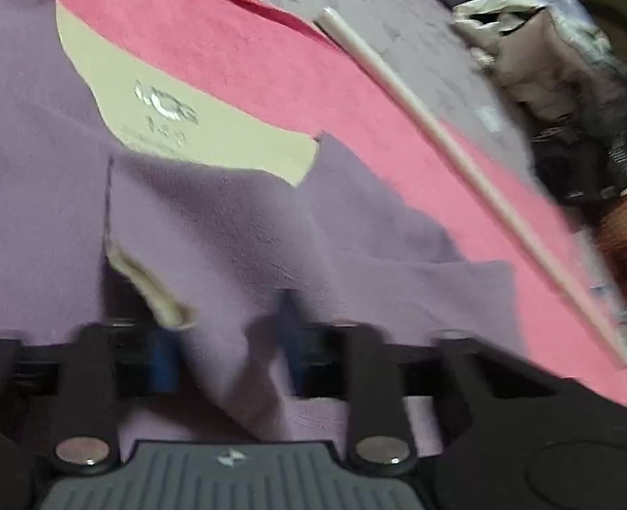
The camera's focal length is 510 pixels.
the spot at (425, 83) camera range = 57.2 centimetres
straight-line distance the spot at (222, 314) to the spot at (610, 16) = 171.2 centimetres
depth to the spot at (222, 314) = 14.8 centimetres
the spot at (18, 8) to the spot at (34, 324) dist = 13.1 centimetres
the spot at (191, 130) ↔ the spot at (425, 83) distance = 43.0 centimetres
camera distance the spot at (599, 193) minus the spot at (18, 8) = 53.5 centimetres
